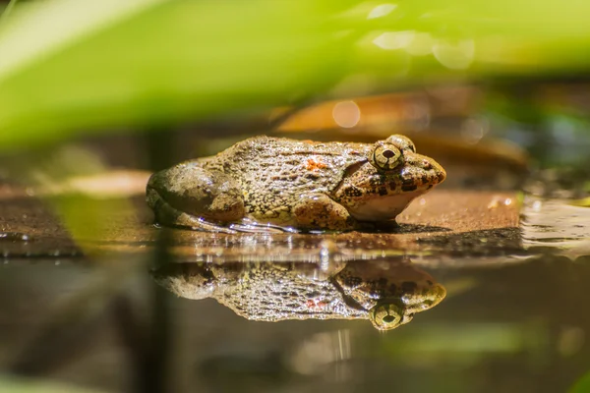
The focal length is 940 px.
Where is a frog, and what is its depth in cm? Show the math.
Pixel: (294, 185)
Endpoints: (147, 196), (444, 173)
Size in the image = √((444 - 147)² + (196 - 173)²) = 298 px
True size ≈ 5.0 cm
Depth = focal length × true size / size in the image = 940 × 5.0 / 298 = 15.8 cm
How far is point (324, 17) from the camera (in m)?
0.07
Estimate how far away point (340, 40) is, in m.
0.07
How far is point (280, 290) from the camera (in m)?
0.12
